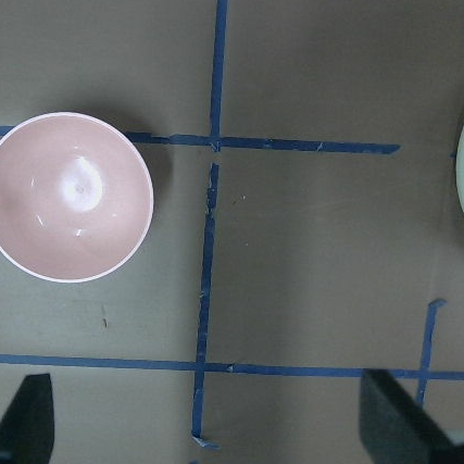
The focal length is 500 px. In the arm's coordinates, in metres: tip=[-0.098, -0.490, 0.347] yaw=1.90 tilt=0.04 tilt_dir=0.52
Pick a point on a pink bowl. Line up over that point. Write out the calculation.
Pink bowl: at (67, 191)
Spot straight below the gripper: (173, 209)
Error right in the picture: about -0.104 m
Error up in the picture: about 0.021 m
Picture right, in the arm's axes = (cos(yaw), sin(yaw)) = (cos(1.90), sin(1.90)) = (-0.323, 0.946)
Picture up, in the arm's axes = (-sin(yaw), cos(yaw)) = (-0.946, -0.323)
Move = error right * picture right + error up * picture up = -0.104 * (-0.323, 0.946) + 0.021 * (-0.946, -0.323) = (0.014, -0.105) m
Goal = tip + move = (-0.098, -0.490) + (0.014, -0.105) = (-0.084, -0.595) m
Distance to move = sqrt(0.014^2 + (-0.105)^2) = 0.106 m
Lined up to begin with (within 0.02 m)? 0.106 >= 0.02, so no
